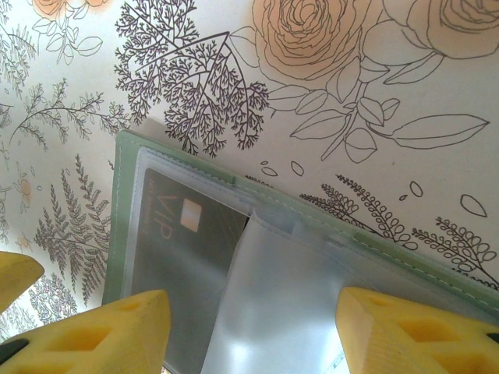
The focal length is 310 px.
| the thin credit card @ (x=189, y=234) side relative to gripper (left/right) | left |
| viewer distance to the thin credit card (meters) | 0.116 |
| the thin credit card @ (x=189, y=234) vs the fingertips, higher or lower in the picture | higher |
